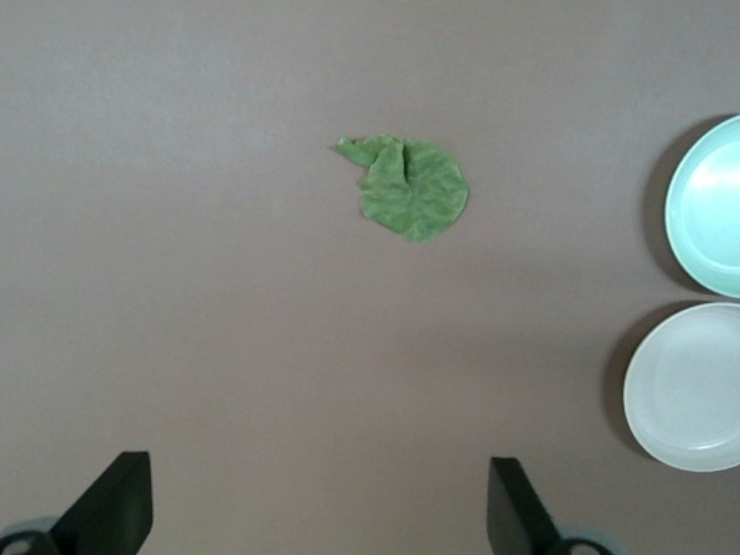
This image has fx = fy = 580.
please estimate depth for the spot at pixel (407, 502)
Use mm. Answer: About 688 mm.
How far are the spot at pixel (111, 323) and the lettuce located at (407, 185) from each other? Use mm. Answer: About 368 mm.
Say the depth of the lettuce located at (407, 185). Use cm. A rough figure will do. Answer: About 62 cm.
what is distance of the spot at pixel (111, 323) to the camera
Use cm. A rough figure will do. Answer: About 64 cm.
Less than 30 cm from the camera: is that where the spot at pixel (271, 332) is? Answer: No.
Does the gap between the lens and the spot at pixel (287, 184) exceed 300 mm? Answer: Yes.
